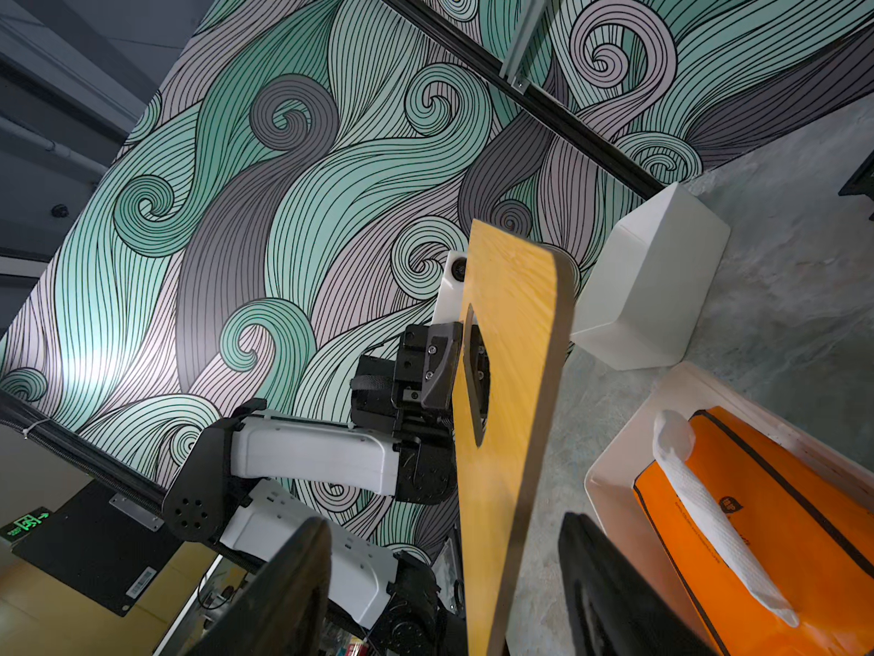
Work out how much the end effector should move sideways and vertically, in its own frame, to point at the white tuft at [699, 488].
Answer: 0.146 m right, then 0.082 m down
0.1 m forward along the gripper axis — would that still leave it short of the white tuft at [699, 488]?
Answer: No
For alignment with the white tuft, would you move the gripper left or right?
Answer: Right
